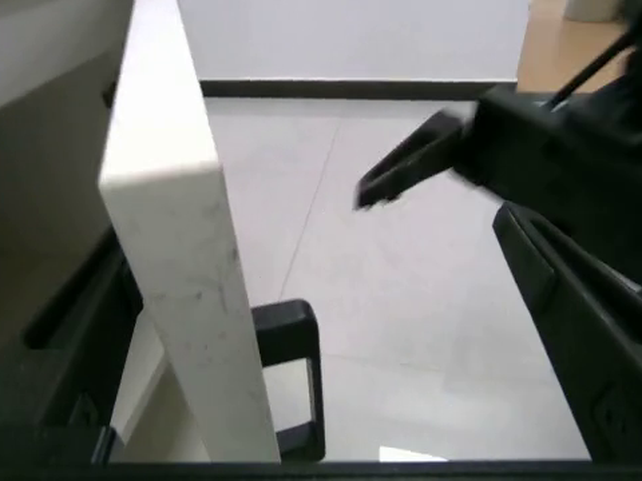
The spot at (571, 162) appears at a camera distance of 189mm.
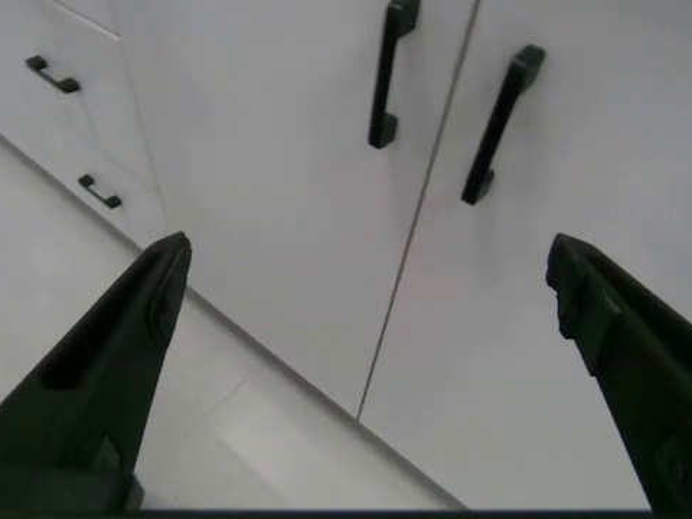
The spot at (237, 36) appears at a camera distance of 374mm.
